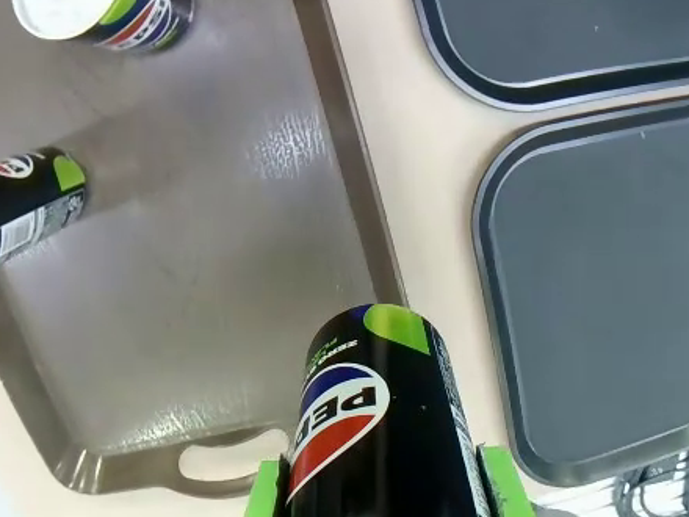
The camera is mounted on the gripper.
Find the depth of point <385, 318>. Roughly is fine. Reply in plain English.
The camera is 0.19 metres from point <385, 318>.

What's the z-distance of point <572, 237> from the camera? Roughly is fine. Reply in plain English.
Around 0.34 metres.

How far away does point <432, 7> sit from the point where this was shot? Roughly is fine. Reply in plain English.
Close to 0.30 metres.

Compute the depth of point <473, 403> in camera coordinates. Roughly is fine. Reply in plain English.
Approximately 0.37 metres.

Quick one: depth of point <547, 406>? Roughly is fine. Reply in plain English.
Close to 0.37 metres.

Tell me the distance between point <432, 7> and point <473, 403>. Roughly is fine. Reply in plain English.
About 0.26 metres.

